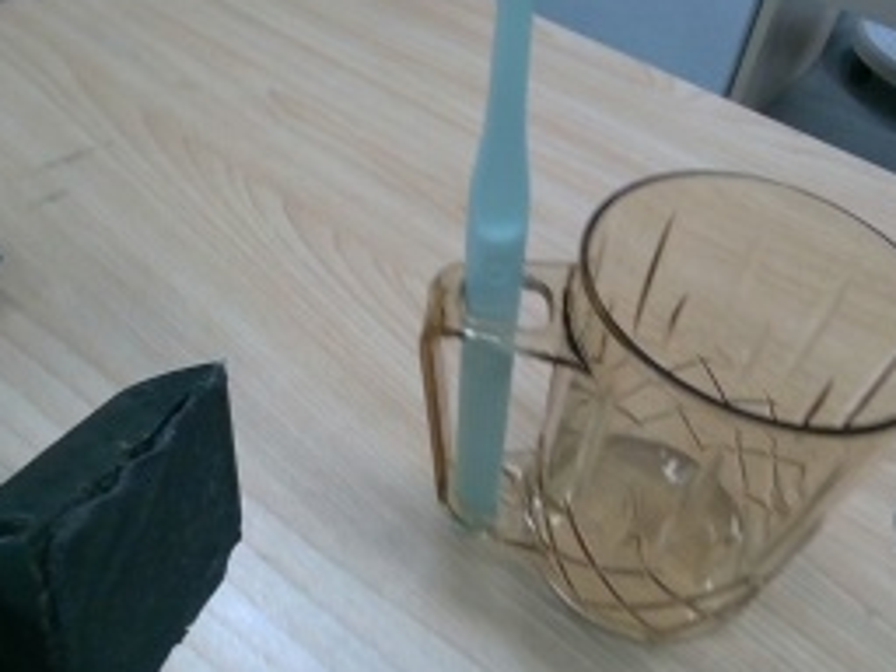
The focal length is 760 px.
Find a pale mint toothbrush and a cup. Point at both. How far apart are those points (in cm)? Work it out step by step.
Pale mint toothbrush: pixel (502, 169), depth ≈ 14.2 cm
Cup: pixel (743, 337), depth ≈ 21.2 cm
Gap in the image plane ≈ 7.4 cm
Depth gap = 21.2 - 14.2 = 7.0 cm
Straight-line distance = √(gap in the image plane² + depth gap²) = √(7.4² + 7.0²) = 10.2 cm
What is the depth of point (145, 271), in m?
0.278
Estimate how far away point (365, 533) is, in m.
0.216
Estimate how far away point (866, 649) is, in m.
0.210
